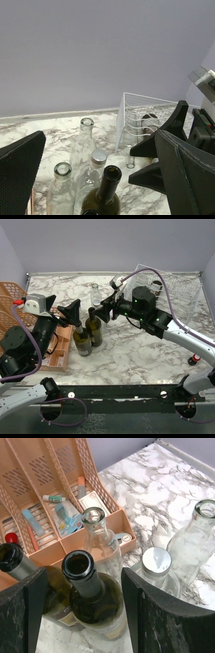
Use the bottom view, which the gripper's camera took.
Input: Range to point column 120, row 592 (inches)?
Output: 10.1 in
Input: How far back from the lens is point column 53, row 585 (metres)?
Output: 0.254 m
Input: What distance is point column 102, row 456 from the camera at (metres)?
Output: 0.688 m
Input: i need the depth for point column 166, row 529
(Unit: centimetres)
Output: 52.0 cm
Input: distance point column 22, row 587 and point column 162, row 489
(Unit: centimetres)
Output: 56.9 cm
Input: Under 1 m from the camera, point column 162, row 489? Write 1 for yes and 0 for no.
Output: 1
